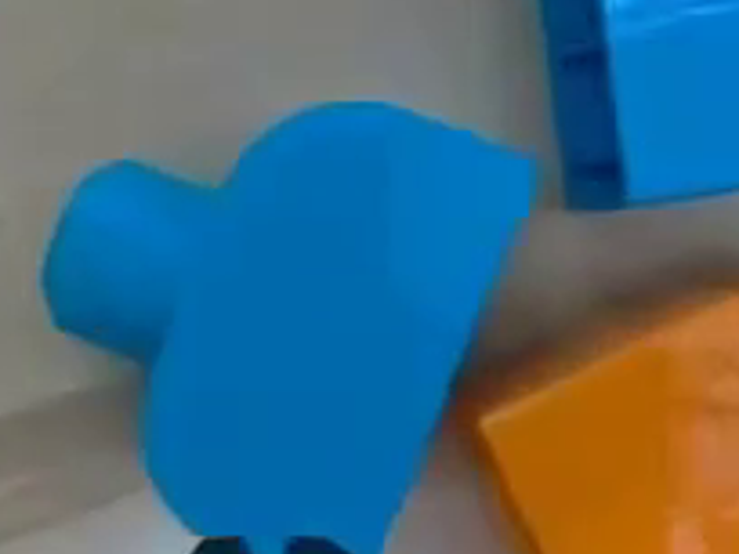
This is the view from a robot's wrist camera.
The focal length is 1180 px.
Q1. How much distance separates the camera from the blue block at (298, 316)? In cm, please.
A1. 15.7 cm.

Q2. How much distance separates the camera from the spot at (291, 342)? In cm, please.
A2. 15.7 cm.

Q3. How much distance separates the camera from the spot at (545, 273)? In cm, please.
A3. 19.1 cm.

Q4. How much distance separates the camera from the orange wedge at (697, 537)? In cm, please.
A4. 16.3 cm.

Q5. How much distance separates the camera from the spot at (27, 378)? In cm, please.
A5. 18.5 cm.

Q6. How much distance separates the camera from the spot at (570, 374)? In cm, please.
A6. 16.2 cm.

